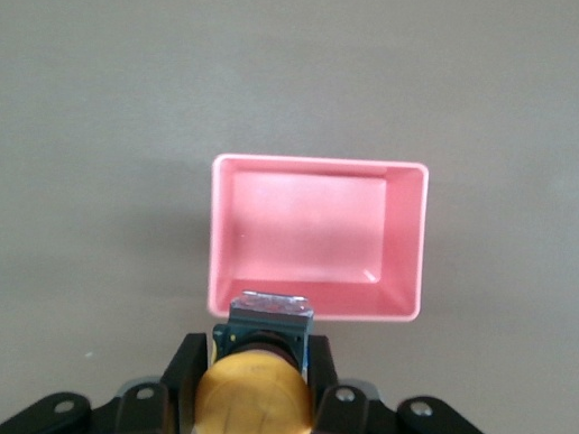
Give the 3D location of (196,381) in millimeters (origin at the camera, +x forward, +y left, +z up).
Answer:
(145, 31, -55)

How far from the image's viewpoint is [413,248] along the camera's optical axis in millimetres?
310

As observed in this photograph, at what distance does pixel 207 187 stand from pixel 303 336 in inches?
8.08

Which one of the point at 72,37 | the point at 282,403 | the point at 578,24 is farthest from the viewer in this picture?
the point at 578,24

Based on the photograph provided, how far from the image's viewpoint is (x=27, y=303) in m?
0.353

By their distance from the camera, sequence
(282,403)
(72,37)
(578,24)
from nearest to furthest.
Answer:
(282,403), (72,37), (578,24)

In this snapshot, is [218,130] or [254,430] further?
[218,130]

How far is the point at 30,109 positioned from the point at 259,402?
12.48 inches

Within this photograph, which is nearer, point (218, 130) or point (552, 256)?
point (218, 130)

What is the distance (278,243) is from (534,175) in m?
0.229

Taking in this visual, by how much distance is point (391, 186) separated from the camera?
0.351 meters

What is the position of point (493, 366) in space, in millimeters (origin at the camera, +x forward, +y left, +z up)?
(388, -181, -132)

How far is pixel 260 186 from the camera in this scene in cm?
35.6

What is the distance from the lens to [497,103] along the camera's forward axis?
36.6 centimetres

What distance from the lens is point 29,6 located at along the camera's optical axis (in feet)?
1.087

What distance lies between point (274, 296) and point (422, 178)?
0.145m

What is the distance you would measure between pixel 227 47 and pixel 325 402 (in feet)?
0.989

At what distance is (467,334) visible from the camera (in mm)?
383

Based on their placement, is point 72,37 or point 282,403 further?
point 72,37

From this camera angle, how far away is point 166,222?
1.164ft

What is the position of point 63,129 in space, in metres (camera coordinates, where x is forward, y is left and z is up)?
(0.342, 0.181, 0.070)

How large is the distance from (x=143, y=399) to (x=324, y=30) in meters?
0.316

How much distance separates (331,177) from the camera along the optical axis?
0.359 m
